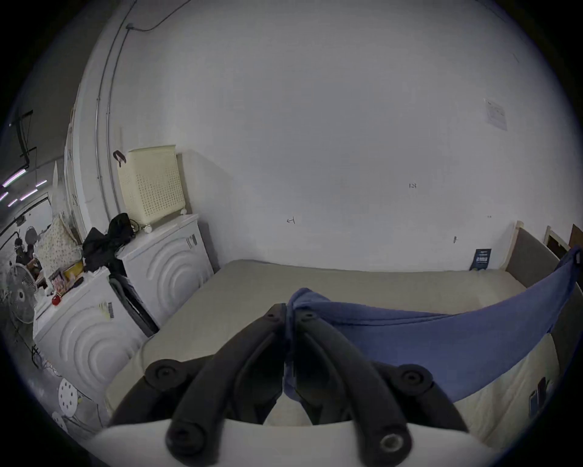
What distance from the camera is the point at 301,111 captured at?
697 mm

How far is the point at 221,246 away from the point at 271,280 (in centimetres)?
53.4

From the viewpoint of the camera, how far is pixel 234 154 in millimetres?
884

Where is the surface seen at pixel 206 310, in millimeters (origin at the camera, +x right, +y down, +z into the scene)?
(-395, 354, 689)

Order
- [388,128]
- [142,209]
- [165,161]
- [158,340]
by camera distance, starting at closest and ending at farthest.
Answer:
1. [158,340]
2. [388,128]
3. [142,209]
4. [165,161]

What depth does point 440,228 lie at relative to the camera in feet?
2.307

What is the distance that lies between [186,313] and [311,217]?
0.800 meters

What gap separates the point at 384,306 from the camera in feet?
2.065

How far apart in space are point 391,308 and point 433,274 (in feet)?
1.310

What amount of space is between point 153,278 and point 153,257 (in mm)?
102

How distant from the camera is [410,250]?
2.626 feet

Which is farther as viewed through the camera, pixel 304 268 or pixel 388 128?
pixel 304 268

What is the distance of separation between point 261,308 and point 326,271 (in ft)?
1.345

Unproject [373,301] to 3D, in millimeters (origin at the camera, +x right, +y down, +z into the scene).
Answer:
(357, 296, 665)

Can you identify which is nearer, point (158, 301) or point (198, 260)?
point (158, 301)

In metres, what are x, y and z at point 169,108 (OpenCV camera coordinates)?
(-0.932, -0.951, 0.852)

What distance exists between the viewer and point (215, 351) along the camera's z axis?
494 mm

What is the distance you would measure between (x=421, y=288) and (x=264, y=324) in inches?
35.39

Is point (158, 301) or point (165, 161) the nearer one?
point (158, 301)

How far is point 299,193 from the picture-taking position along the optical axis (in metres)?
0.871

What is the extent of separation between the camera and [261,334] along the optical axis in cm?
7.5

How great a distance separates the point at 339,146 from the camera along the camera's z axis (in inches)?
28.41

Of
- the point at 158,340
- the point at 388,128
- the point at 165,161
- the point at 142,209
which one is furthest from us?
the point at 165,161
